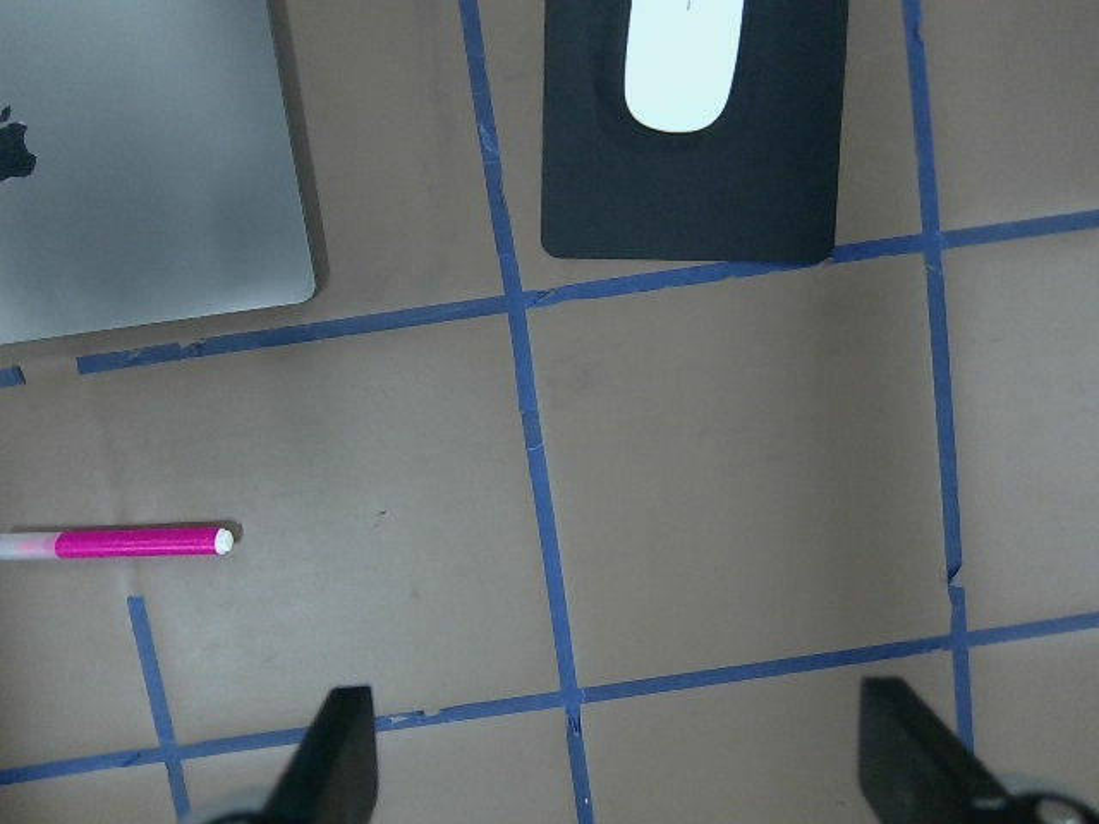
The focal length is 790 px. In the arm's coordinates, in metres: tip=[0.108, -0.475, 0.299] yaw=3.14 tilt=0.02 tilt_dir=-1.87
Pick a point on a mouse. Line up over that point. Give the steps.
Mouse: pixel (684, 67)
Where the gripper would land: (573, 471)
Error right in the image: about 0.063 m
Error up in the image: about 0.220 m
Image right, in the arm's axes = (cos(yaw), sin(yaw)) = (cos(3.14), sin(3.14)) = (-1.000, 0.002)
Image up, in the arm's axes = (-sin(yaw), cos(yaw)) = (-0.002, -1.000)
Move = error right * image right + error up * image up = 0.063 * (-1.000, 0.002) + 0.220 * (-0.002, -1.000) = (-0.063, -0.220) m
Goal = tip + move = (0.108, -0.475) + (-0.063, -0.220) = (0.045, -0.695) m
Length of the move = sqrt((-0.063)^2 + (-0.220)^2) = 0.229 m
Lined up already (within 0.02 m)? 0.229 >= 0.02, so no
